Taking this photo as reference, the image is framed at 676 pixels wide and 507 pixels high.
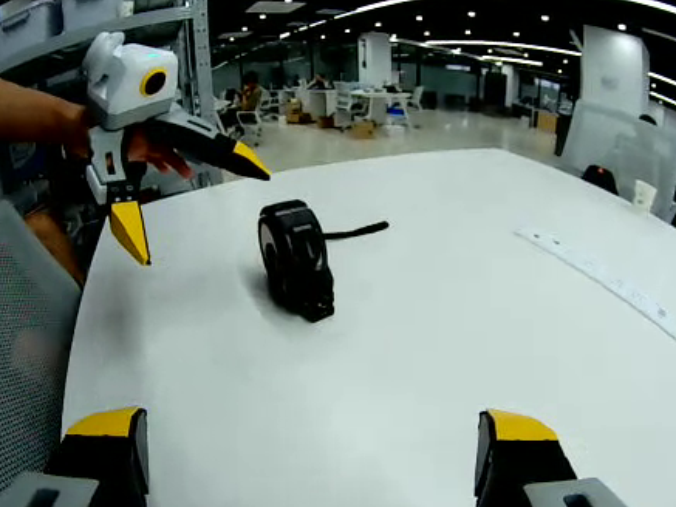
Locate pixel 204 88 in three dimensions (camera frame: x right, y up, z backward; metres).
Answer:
(-0.421, 0.536, -0.900)

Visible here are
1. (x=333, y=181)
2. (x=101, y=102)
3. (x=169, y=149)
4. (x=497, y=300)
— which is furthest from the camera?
(x=333, y=181)

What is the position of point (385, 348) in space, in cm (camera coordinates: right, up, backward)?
(4.0, -7.7, -25.7)

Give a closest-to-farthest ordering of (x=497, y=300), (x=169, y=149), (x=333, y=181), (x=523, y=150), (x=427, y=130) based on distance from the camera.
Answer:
1. (x=169, y=149)
2. (x=497, y=300)
3. (x=333, y=181)
4. (x=523, y=150)
5. (x=427, y=130)

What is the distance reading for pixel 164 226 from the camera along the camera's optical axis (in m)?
0.463

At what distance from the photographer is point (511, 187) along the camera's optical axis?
24.54 inches

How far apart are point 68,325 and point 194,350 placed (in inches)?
7.38

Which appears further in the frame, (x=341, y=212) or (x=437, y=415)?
(x=341, y=212)

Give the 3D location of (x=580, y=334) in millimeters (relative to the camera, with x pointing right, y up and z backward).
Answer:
(245, -80, -255)

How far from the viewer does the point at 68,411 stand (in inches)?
6.75

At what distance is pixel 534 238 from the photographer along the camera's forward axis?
1.397 ft

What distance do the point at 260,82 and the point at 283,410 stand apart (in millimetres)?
5934

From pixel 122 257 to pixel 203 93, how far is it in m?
0.753

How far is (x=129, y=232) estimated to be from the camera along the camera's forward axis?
0.620 ft

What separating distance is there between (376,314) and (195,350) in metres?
0.162

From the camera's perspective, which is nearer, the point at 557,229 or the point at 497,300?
the point at 497,300

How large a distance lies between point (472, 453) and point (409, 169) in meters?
0.625

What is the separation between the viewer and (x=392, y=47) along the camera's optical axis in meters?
5.045

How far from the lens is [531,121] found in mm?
4628

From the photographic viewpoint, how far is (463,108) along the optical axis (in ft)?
17.262

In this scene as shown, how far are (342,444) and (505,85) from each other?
6.526 meters

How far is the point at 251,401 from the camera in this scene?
210mm

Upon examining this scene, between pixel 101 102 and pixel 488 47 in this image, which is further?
pixel 488 47
